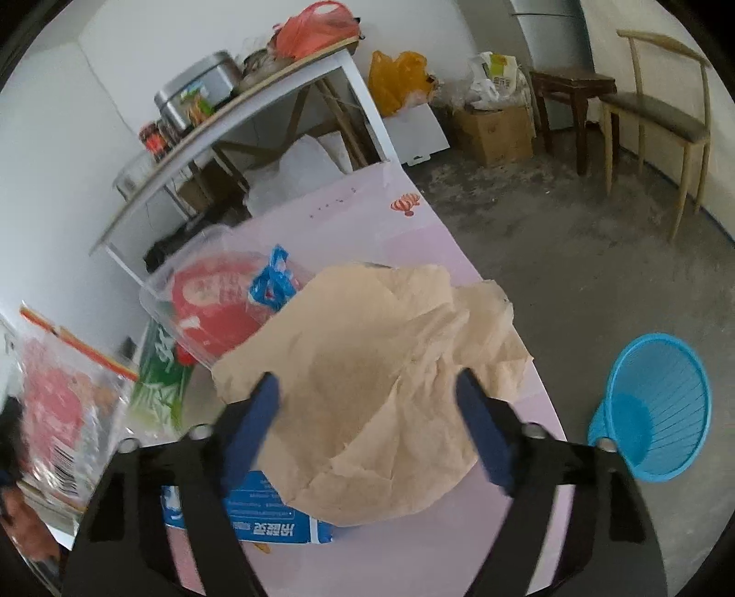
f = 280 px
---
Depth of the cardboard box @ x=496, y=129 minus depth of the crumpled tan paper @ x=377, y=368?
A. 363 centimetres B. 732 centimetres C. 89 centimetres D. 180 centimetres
C.

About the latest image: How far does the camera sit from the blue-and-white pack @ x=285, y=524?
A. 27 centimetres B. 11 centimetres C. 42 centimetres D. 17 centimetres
B.

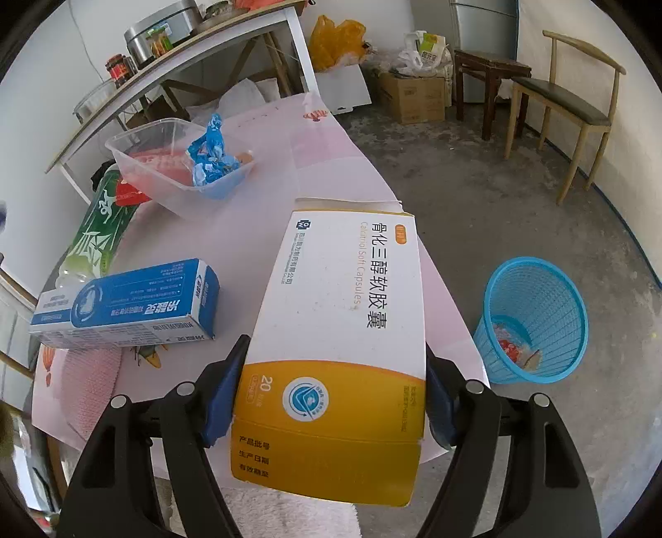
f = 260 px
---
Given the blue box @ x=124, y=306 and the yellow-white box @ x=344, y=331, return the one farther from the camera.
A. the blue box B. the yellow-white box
A.

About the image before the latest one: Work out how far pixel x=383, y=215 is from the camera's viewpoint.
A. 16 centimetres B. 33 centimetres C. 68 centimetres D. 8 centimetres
B.

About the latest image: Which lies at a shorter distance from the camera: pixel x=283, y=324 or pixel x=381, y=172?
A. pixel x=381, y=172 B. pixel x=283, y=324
B.

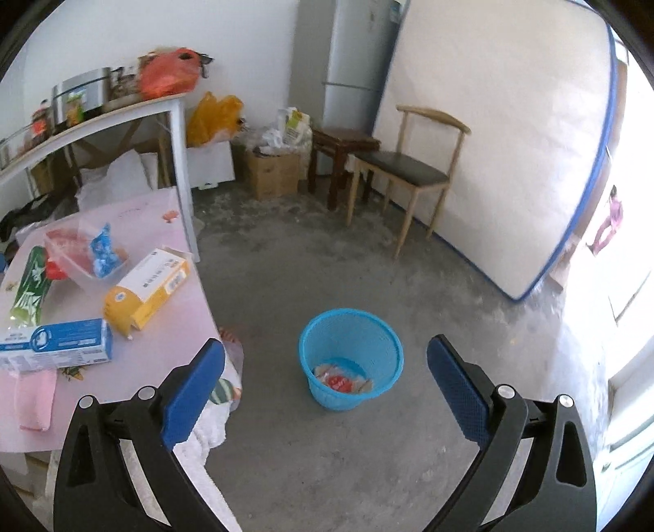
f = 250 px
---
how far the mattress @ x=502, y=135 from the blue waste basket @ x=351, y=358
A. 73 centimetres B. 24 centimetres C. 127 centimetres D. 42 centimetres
C.

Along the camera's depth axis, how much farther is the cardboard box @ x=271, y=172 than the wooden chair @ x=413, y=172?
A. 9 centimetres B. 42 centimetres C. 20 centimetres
B.

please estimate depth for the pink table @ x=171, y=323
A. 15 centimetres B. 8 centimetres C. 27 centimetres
C.

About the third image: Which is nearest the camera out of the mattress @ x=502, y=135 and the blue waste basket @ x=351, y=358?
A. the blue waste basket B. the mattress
A.

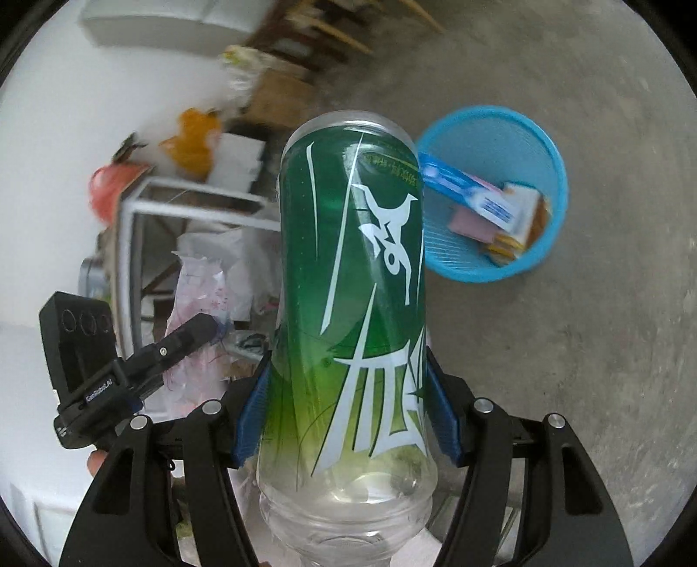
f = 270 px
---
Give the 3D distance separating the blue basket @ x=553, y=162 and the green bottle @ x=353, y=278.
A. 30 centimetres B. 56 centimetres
A.

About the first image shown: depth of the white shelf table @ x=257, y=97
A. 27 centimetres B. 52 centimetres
B.

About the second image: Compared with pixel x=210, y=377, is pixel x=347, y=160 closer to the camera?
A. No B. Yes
A.

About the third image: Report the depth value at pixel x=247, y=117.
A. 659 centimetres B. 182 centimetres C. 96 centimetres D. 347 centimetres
B.

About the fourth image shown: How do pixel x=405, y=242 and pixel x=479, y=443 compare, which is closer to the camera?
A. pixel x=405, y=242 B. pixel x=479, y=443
B.

